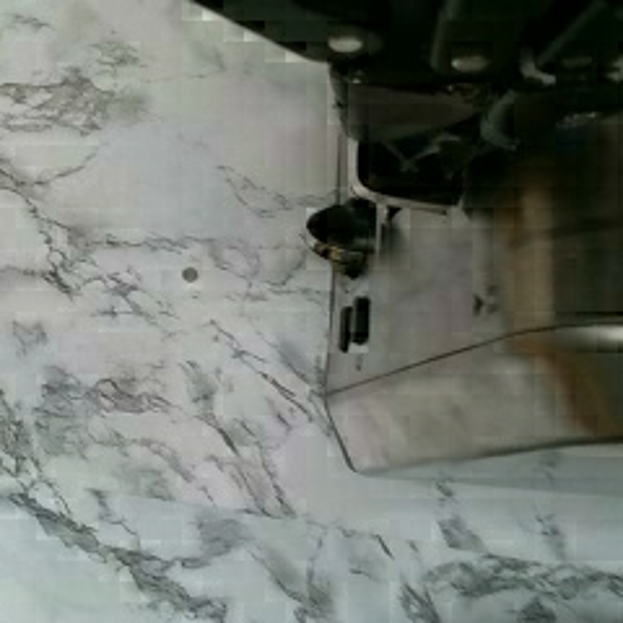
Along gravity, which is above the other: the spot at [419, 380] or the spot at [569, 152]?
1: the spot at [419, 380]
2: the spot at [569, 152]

2

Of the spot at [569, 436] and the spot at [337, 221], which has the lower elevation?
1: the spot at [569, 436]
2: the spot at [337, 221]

2

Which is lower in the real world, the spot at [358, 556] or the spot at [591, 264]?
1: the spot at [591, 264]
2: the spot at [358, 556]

2

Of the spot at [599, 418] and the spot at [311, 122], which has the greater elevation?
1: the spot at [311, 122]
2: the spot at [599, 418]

2

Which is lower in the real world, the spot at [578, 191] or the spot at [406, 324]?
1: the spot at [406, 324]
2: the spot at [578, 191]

1

